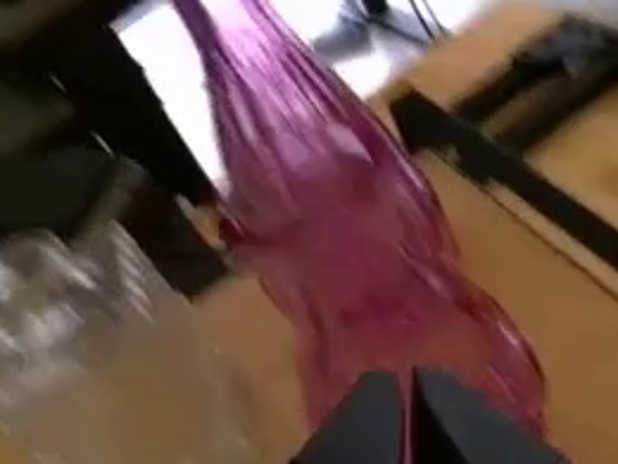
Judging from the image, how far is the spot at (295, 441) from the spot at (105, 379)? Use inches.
2.6 inches.
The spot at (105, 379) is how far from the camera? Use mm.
216 millimeters.
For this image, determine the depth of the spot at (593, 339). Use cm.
22.6 centimeters.
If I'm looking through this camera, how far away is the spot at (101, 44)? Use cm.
75.4 centimeters.
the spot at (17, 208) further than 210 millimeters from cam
Yes.
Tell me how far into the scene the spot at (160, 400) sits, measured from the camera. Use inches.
9.0 inches.
